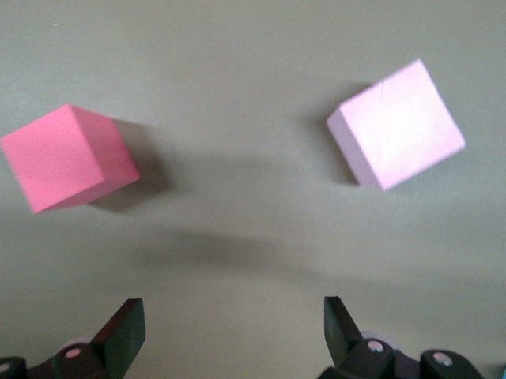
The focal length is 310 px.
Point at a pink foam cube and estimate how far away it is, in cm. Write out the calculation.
Location: (394, 129)
Edge pixels: (370, 86), (418, 172)
Apparent size = √((418 - 370)² + (172 - 86)²) = 98 px
Actual size ≈ 6.7 cm
Distance = focal length · actual size / apparent size = 310 · 6.7 / 98 = 21.2 cm
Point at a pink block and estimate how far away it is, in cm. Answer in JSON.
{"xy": [69, 158], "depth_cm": 22.3}
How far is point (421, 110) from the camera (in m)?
0.204
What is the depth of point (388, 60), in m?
0.253
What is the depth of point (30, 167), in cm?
22.5
